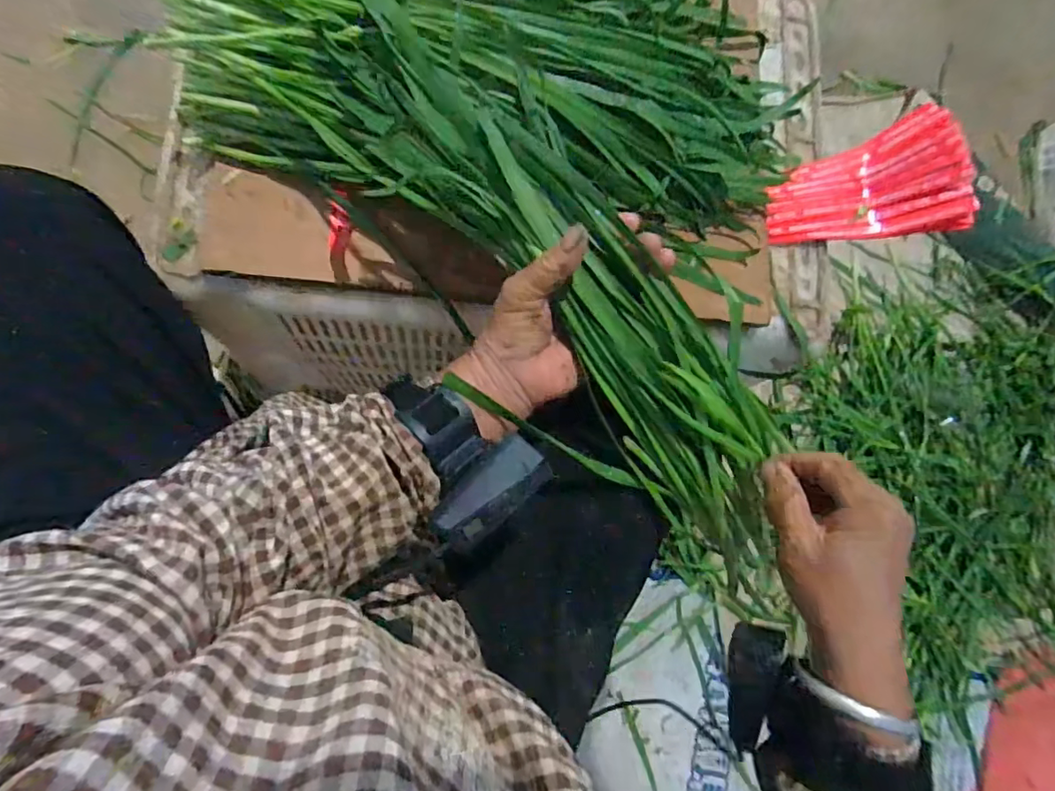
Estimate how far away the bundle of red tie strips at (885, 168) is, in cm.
49.2
